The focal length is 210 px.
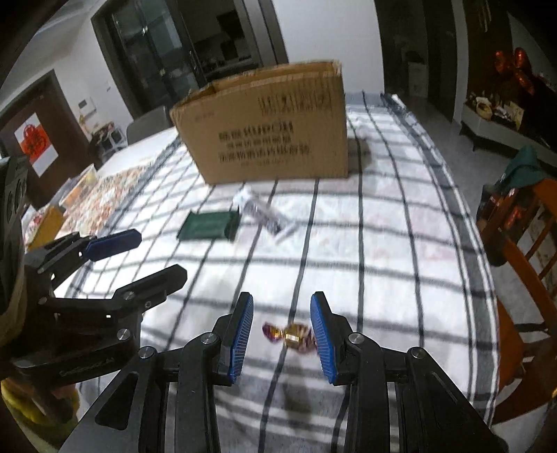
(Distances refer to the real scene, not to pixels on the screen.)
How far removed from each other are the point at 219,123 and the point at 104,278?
0.325 metres

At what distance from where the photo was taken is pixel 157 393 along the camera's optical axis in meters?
0.053

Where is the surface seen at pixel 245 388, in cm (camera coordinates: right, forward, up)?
(-3.2, 15.5, -13.1)

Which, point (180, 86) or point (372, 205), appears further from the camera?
point (180, 86)

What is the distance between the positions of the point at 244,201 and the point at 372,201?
0.166 meters

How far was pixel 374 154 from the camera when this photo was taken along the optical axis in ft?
1.016

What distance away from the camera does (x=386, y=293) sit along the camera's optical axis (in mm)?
180

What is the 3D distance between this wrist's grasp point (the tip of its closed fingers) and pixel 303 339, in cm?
6.2

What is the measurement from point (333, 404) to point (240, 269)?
16.7 centimetres

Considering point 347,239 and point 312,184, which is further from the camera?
point 312,184

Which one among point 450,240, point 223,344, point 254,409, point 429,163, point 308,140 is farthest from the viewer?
point 429,163

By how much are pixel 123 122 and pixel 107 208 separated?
1.913 meters

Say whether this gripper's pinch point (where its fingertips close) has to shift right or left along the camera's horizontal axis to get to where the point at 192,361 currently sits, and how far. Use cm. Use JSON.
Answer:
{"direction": "left", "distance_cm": 3.4}

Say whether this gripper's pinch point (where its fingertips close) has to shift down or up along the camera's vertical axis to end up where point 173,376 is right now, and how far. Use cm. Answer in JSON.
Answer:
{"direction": "down", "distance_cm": 1.7}

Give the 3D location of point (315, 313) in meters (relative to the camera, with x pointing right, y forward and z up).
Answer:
(0.017, 0.107, -0.038)

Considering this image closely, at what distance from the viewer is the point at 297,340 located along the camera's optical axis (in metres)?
0.165

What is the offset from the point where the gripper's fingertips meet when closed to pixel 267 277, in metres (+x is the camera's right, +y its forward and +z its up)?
(-0.016, 0.091, -0.003)

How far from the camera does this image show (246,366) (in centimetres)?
16.8

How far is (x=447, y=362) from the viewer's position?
0.123 m

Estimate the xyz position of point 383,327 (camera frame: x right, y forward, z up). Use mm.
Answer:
(89, 163, -76)

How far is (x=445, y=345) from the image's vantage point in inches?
5.23

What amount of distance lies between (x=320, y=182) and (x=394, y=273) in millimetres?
163

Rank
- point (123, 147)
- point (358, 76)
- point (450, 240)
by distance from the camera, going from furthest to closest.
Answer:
1. point (123, 147)
2. point (358, 76)
3. point (450, 240)

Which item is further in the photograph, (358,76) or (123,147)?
(123,147)

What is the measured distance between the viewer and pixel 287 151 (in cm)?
26.5

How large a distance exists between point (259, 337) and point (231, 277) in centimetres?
7.5

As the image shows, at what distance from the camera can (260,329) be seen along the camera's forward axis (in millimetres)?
188
